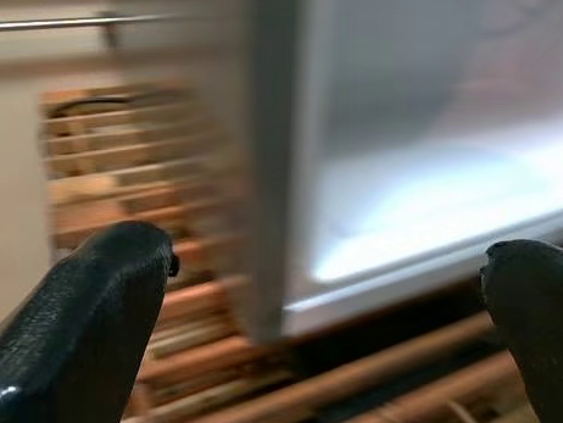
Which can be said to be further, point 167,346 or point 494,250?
point 167,346

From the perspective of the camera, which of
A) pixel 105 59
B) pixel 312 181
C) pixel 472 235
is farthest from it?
pixel 105 59

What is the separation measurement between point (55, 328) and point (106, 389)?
0.015 m

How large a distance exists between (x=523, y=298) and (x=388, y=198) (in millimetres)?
258

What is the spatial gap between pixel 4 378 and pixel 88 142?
0.452 meters

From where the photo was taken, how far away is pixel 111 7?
0.520 m

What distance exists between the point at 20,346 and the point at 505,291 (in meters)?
0.082

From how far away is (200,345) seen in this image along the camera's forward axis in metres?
0.277

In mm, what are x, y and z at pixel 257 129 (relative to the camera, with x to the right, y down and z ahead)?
(-10, -34, 205)

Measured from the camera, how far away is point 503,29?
47.1 centimetres

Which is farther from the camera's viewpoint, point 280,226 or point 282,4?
point 280,226

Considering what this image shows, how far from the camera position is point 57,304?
0.066 metres

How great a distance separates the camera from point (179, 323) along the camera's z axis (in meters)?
0.291

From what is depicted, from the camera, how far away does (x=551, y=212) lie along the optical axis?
341 mm

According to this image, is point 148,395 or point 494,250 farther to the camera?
point 148,395

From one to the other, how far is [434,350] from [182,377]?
14.6cm

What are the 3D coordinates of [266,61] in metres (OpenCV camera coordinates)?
(-0.006, -0.058, 0.188)

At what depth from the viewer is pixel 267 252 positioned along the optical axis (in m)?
0.244

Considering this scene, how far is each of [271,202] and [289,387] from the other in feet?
0.351

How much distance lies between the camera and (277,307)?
26.7 cm

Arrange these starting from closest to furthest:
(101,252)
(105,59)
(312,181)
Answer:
(101,252), (312,181), (105,59)

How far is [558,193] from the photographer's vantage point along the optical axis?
0.353 metres

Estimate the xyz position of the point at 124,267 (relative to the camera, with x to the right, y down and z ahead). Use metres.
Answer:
(-0.024, 0.009, 0.078)
